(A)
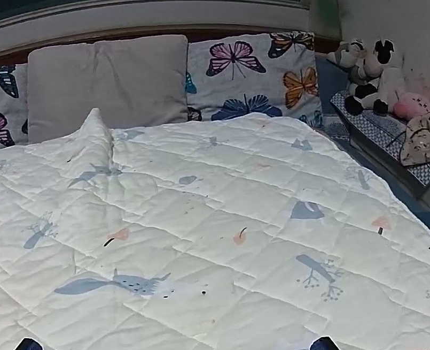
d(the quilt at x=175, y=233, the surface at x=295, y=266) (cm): 12.5
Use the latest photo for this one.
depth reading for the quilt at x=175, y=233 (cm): 33.0
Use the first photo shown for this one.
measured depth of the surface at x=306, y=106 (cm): 129.5
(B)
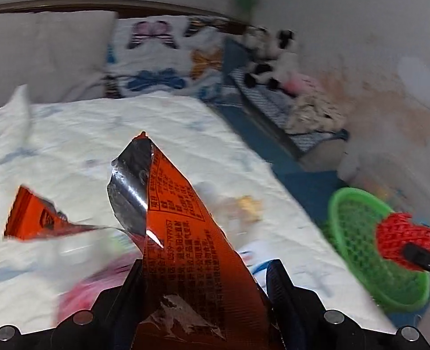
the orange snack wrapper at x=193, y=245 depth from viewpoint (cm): 10.2
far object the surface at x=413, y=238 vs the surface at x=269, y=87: surface at x=269, y=87
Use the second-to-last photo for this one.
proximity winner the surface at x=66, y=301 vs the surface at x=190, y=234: surface at x=66, y=301
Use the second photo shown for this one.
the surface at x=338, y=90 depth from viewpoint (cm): 118.2
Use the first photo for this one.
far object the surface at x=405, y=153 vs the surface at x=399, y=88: surface at x=399, y=88
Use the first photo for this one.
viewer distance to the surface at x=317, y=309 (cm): 25.3
